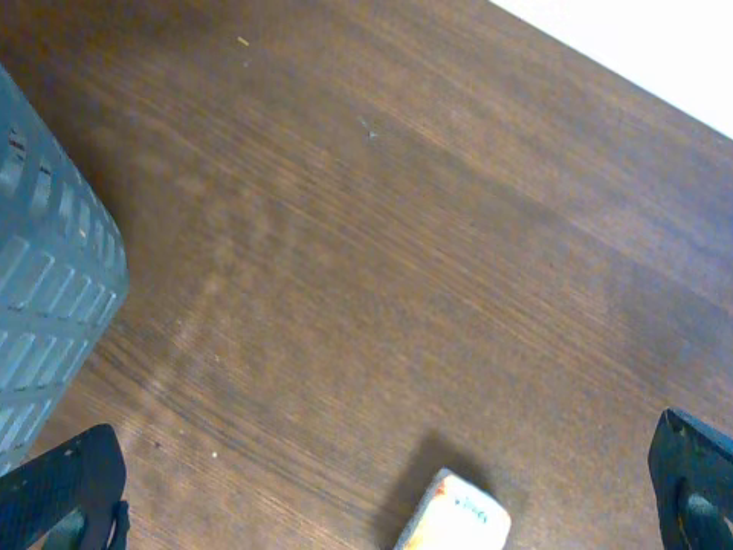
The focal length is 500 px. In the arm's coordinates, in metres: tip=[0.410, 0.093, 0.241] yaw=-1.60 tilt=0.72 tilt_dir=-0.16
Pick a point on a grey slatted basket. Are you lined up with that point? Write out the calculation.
Grey slatted basket: pixel (5, 258)
Going straight down, the gripper lands at: (330, 417)
Gap right in the picture ≈ -0.126 m
Gap up in the picture ≈ 0.058 m
Picture right, in the arm's axes = (cos(yaw), sin(yaw)) = (cos(-1.60), sin(-1.60)) = (-0.029, -1.000)
Picture up, in the arm's axes = (-sin(yaw), cos(yaw)) = (1.000, -0.029)
Move = gap right * picture right + gap up * picture up = -0.126 * (-0.029, -1.000) + 0.058 * (1.000, -0.029) = (0.062, 0.124) m
Goal = tip + move = (0.410, 0.093) + (0.062, 0.124) = (0.472, 0.217) m
Distance to move = sqrt(0.062^2 + 0.124^2) = 0.139 m
Lined up (within 0.02 m)? 0.139 >= 0.02, so no
